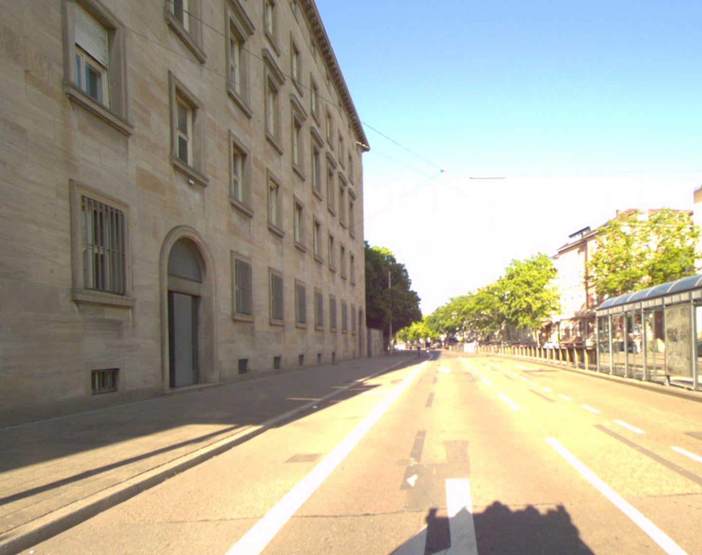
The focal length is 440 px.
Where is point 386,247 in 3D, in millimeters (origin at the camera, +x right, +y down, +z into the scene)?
(5388, -3952, 63283)

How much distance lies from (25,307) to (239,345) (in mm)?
8099

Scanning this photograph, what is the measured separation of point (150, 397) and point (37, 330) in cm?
336

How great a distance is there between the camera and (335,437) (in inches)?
318

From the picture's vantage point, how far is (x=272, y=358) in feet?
65.1

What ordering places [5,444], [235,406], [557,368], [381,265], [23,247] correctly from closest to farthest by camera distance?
1. [5,444]
2. [23,247]
3. [235,406]
4. [557,368]
5. [381,265]

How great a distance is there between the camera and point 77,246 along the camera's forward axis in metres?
10.5

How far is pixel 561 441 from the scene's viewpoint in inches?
250

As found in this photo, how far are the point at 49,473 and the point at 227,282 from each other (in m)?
10.5

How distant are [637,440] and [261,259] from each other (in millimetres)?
15981

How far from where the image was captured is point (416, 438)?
24.2ft

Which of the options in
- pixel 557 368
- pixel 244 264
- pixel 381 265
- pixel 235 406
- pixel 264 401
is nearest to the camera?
pixel 235 406

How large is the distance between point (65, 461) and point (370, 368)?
2026 centimetres

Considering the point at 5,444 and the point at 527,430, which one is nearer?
the point at 527,430

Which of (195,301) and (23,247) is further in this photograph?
(195,301)

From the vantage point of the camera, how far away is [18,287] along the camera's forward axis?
926 centimetres

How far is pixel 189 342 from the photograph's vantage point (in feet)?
47.4

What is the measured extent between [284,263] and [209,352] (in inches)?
299

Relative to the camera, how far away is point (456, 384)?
638 inches

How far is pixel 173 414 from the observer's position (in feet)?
34.4

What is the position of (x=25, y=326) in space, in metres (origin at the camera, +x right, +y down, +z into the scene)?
(-5.60, 0.98, 9.25)

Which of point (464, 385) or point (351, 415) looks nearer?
point (351, 415)

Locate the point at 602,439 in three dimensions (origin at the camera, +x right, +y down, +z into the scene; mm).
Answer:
(4016, 2550, 6197)
